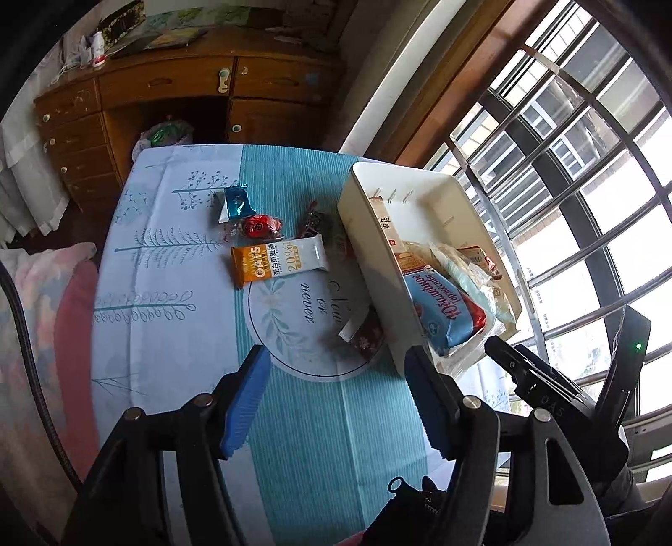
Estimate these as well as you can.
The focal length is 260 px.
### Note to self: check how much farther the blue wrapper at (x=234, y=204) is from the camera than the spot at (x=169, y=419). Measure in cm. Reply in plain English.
The gap is 25.7cm.

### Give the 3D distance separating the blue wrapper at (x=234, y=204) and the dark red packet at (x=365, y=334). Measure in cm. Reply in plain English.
Looks like 24.4cm.

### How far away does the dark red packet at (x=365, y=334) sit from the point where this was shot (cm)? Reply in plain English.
I'd estimate 31.7cm.

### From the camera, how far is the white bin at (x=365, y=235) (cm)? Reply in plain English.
I'd estimate 34.1cm.

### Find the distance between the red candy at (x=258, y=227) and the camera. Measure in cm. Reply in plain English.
Maybe 31.3cm.

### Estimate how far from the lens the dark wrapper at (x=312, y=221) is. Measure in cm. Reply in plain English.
The dark wrapper at (x=312, y=221) sits about 36.1cm away.

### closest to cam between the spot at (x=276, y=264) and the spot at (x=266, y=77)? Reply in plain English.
It's the spot at (x=276, y=264).

